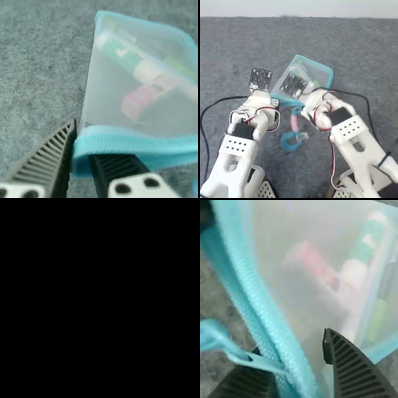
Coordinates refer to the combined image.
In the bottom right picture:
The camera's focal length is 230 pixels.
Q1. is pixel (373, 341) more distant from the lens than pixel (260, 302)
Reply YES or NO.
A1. YES

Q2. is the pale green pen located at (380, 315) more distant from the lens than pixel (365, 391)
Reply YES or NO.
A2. YES

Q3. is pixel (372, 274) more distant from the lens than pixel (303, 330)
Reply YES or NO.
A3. YES

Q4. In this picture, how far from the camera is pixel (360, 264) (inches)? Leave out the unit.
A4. 8.4

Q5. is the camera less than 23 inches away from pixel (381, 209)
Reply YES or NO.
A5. YES

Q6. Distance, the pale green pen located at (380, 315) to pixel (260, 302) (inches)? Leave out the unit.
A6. 5.9

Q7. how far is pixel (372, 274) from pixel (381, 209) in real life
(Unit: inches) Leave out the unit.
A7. 3.0

